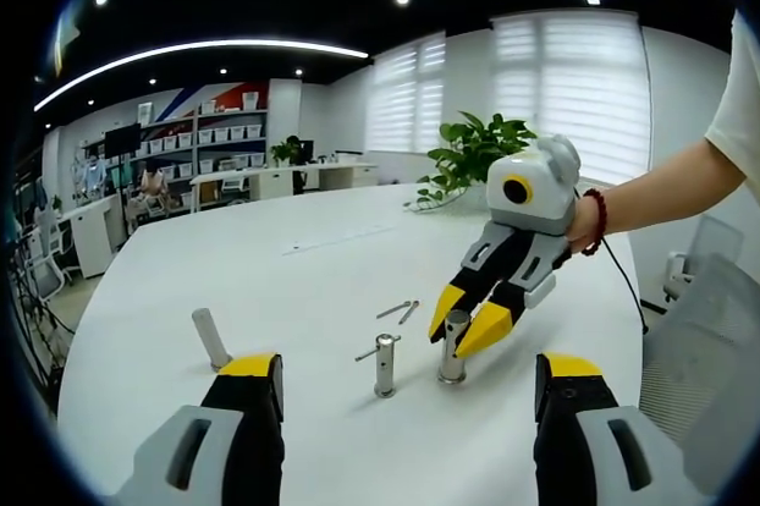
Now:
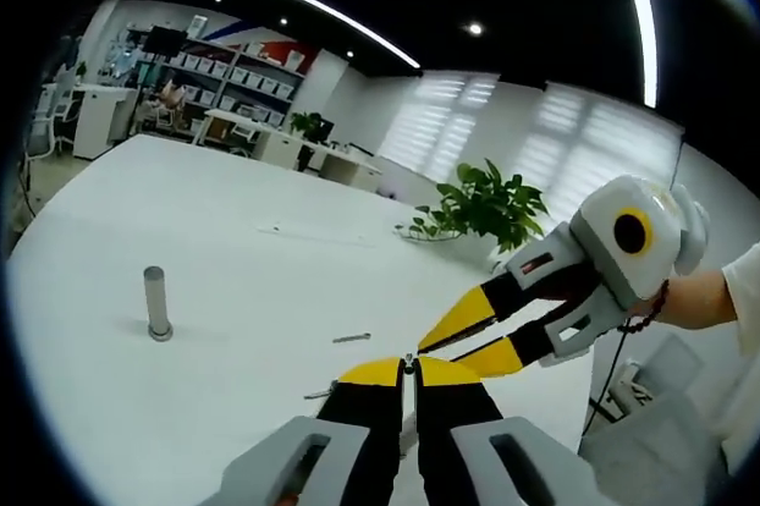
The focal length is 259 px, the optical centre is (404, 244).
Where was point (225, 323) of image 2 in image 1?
[276, 336]
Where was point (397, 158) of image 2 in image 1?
[385, 146]
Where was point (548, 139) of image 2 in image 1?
[515, 72]
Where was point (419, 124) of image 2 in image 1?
[391, 106]
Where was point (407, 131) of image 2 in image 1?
[383, 118]
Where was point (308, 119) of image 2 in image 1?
[287, 146]
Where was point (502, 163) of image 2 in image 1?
[481, 109]
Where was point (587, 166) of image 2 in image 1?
[561, 83]
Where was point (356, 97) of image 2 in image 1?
[323, 107]
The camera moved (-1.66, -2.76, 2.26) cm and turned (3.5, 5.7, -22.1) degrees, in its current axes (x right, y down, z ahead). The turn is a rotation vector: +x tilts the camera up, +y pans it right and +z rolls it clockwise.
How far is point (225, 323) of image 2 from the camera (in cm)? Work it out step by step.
In image 1: (276, 336)
Lens distortion: too large to triangulate
Depth: about 20.4 cm
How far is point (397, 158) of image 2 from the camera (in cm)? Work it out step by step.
In image 1: (385, 146)
Lens distortion: small
With the camera's turn undone = (385, 146) rotated by (-3.5, -5.7, 22.1) degrees = (395, 158)
Parallax in x = 395 - 397 = -2 px, too small to triangulate
Depth: about 392.5 cm
